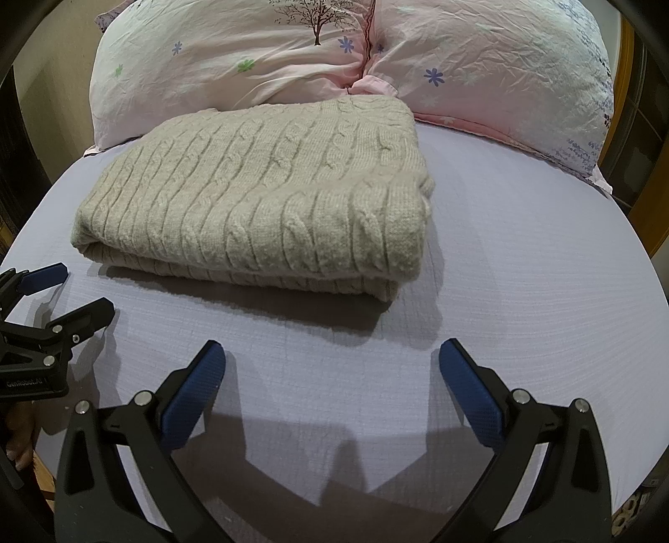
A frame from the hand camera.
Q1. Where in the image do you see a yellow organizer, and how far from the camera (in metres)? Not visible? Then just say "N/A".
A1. N/A

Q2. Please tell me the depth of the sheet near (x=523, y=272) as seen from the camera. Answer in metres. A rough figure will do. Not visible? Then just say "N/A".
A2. That's 0.14 m.

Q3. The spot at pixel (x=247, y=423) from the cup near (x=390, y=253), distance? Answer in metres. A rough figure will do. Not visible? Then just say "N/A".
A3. N/A

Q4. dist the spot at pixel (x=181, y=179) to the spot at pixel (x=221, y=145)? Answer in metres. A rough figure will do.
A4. Straight line: 0.03 m.

